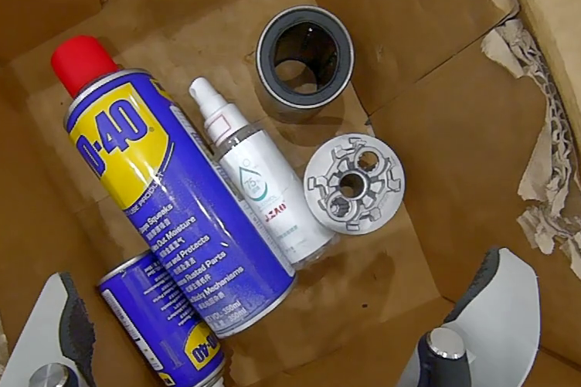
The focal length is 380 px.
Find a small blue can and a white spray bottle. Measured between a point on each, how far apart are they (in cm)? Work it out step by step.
Small blue can: pixel (149, 304), depth ≈ 23.2 cm
White spray bottle: pixel (249, 154), depth ≈ 22.9 cm
Difference in the image plane ≈ 11.0 cm
Depth difference = 23.2 − 22.9 = 0.3 cm
Total distance = √(difference in the image plane² + depth difference²) = √(11.0² + 0.3²) = 11.0 cm
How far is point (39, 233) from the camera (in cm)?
22.1
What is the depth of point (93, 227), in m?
0.272
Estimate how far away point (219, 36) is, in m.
0.254
